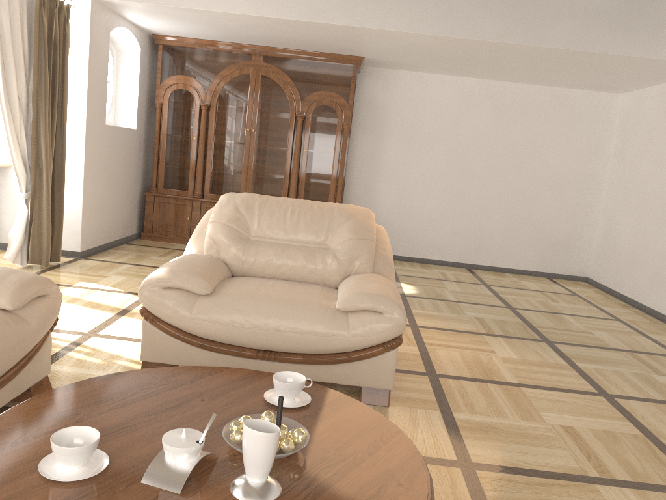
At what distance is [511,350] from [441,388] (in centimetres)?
106

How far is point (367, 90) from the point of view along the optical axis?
6972mm

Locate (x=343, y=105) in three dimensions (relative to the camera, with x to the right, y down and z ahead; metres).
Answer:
(0.11, -1.62, 6.45)

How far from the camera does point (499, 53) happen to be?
537 centimetres

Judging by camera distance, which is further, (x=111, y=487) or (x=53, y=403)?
(x=53, y=403)

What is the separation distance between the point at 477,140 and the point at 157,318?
525cm

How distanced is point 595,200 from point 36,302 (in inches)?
257

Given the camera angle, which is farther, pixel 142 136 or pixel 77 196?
pixel 142 136

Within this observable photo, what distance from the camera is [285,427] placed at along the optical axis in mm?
1481

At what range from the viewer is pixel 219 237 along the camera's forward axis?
10.7 feet

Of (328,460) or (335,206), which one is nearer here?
(328,460)

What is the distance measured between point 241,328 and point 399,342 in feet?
2.47

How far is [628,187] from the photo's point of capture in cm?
644

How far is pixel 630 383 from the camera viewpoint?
3568 mm

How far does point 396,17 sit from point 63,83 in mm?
2873

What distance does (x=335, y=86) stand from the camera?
6.44 metres

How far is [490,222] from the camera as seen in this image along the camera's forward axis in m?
7.16

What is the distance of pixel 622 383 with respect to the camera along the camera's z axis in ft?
11.7

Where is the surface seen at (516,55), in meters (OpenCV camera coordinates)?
(1.71, -1.82, 5.38)

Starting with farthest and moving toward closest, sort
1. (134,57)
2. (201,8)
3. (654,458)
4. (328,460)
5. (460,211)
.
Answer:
(460,211), (134,57), (201,8), (654,458), (328,460)

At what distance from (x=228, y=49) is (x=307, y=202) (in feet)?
11.9

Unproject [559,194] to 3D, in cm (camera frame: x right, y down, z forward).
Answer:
(278, -68, 708)

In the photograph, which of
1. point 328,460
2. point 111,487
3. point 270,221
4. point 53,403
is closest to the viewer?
point 111,487
